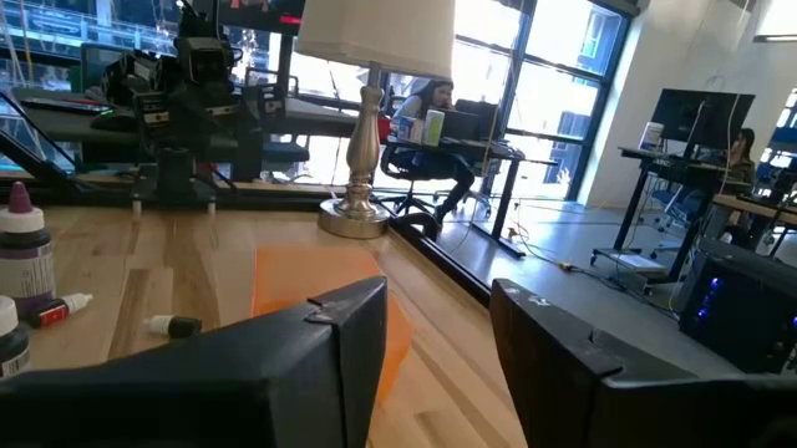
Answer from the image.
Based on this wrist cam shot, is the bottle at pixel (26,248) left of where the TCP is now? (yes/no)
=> yes
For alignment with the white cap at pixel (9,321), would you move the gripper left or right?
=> The white cap at pixel (9,321)? left.
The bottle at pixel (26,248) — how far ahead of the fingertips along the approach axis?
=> Approx. 211 mm.
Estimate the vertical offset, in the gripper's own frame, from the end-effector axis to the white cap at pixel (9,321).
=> Go 75 mm down.
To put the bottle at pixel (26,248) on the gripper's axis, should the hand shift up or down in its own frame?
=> Move down.
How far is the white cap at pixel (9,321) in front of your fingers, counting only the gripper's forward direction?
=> Roughly 98 mm.
